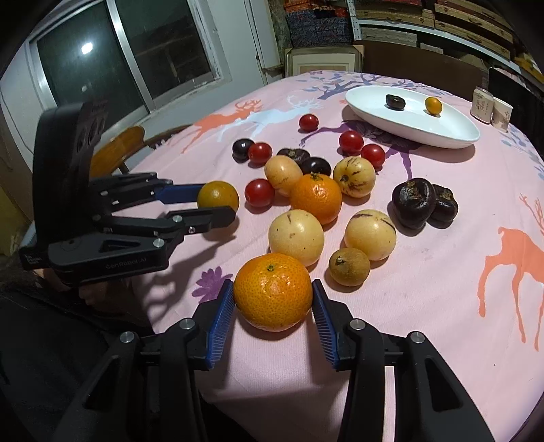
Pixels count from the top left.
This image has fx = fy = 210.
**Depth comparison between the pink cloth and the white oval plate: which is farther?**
the white oval plate

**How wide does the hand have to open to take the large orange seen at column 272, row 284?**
43 millimeters

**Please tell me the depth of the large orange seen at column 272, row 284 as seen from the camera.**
103 millimeters

